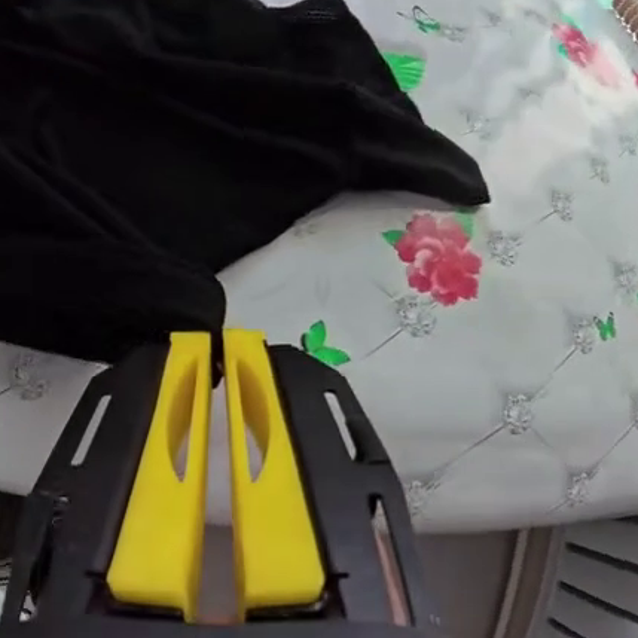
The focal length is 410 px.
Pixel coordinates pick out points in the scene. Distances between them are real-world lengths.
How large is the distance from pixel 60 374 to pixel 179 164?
0.748 ft

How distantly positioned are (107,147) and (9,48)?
19.2 centimetres

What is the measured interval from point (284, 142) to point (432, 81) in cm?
25.1

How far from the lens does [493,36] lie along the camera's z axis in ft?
1.875

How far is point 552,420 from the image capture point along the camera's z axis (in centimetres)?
42.8

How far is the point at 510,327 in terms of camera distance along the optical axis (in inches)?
17.23

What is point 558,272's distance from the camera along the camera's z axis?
478 mm

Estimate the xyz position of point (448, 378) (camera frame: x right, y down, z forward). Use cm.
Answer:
(12.8, 5.6, 40.5)

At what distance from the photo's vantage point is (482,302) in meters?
0.435

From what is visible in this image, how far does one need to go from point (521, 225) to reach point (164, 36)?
1.512 feet

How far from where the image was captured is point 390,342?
39.7 centimetres

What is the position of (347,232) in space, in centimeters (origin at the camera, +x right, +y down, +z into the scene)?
(3.0, -8.4, 41.3)

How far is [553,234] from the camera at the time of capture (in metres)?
0.492

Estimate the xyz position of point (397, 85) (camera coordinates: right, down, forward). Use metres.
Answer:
(0.108, -0.275, 0.466)

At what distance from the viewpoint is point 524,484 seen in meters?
0.412

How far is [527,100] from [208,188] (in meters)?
0.491

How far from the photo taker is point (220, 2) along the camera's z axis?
16.02 inches

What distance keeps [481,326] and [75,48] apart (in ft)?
1.702
